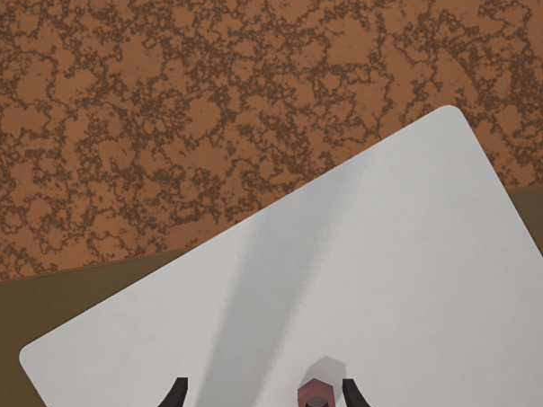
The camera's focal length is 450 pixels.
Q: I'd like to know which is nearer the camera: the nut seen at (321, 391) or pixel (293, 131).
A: The nut seen at (321, 391)
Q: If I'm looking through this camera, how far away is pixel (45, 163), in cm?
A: 143 centimetres
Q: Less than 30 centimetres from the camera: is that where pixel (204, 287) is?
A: No
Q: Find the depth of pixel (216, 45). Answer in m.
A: 1.37 metres
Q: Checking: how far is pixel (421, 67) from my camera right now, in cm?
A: 133 centimetres
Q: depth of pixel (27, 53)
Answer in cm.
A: 141 centimetres
